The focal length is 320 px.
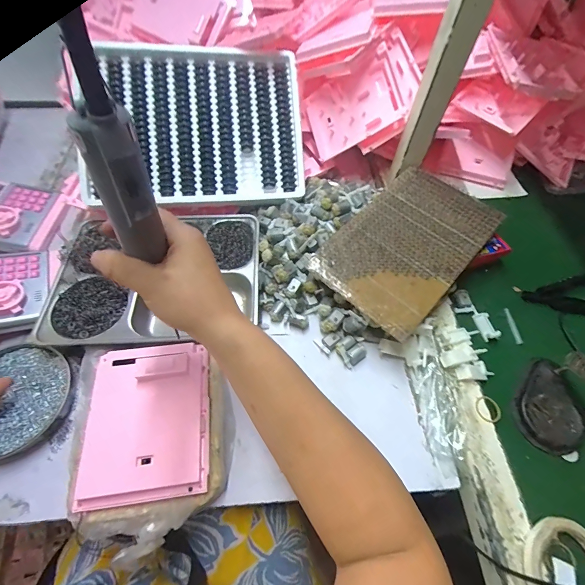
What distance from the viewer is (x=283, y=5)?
0.631 meters

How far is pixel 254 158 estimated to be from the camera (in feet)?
1.780

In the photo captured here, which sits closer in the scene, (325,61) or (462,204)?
(462,204)

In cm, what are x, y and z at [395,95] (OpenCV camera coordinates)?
(16.3, -31.4, 51.5)

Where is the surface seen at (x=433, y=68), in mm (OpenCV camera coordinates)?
(182, -288, 416)

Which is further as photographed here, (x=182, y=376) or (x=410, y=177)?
(x=410, y=177)

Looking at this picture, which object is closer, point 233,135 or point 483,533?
point 483,533

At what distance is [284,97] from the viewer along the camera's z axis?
0.550 metres

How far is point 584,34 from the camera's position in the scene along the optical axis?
1.863ft

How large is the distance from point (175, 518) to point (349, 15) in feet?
2.495

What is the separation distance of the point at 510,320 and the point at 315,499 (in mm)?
397

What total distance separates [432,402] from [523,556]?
0.525 ft

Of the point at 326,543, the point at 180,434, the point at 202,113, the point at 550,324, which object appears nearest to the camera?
the point at 326,543

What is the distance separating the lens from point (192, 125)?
1.696 ft

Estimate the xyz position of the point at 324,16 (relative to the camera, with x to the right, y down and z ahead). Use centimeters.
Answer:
(5.5, -47.7, 55.9)

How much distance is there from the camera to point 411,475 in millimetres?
376

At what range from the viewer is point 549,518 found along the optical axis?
0.340 m

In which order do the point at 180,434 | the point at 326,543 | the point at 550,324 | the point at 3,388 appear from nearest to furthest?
1. the point at 326,543
2. the point at 180,434
3. the point at 3,388
4. the point at 550,324

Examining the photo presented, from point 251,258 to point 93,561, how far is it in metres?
0.425

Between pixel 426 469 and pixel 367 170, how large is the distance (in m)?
0.525

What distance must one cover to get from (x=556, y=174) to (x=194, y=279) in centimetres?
71.8

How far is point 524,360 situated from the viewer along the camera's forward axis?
439 mm

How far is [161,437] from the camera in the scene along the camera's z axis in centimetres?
34.1
